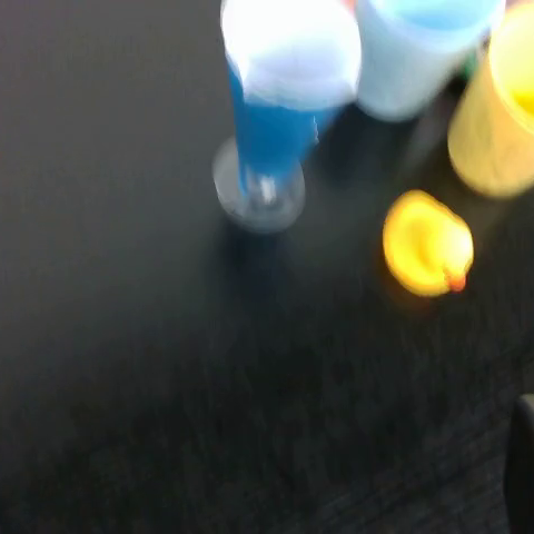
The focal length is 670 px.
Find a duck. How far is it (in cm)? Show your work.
Pixel: (427, 239)
Edge pixels: (383, 243), (472, 243)
Size in the image = 472 - 383 = 89 px
Real size: about 5.3 cm
Distance = focal length * real size / size in the image = 670 * 5.3 / 89 = 39.9 cm
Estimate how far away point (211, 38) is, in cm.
44.2
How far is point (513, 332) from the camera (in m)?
0.403
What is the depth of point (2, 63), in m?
0.408
